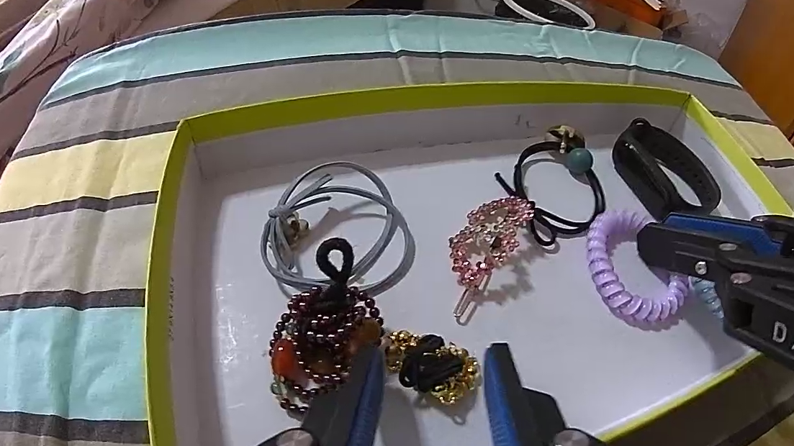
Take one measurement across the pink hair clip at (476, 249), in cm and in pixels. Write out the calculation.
Actual size ≈ 2.1 cm
Edge pixels: (456, 234), (500, 266)
Size in pixels = √((500 - 456)² + (266 - 234)²) = 54 px
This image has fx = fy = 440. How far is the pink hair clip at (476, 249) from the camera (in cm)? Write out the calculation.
Distance = focal length · actual size / size in pixels = 440 · 2.1 / 54 = 17.1 cm
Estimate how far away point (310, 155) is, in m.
0.185
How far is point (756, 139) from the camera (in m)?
0.282
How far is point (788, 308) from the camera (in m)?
0.089
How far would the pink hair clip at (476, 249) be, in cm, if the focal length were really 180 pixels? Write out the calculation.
Distance = focal length · actual size / size in pixels = 180 · 2.1 / 54 = 7.0 cm
